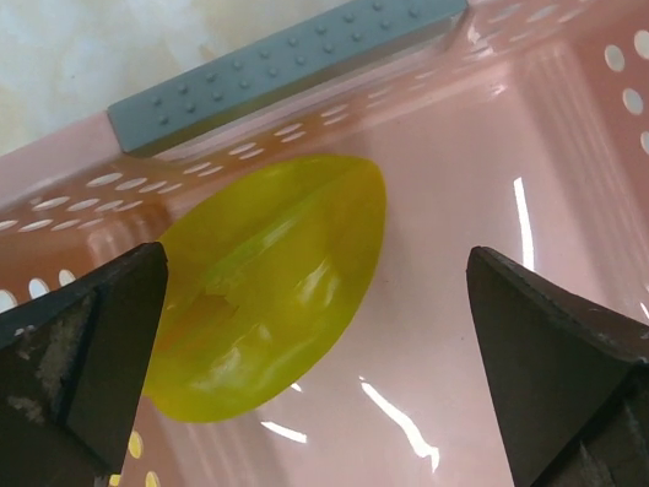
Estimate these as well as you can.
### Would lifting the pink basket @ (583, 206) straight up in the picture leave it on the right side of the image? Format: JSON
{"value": "yes"}

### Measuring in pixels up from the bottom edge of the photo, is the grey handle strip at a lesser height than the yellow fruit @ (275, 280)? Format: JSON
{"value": "no"}

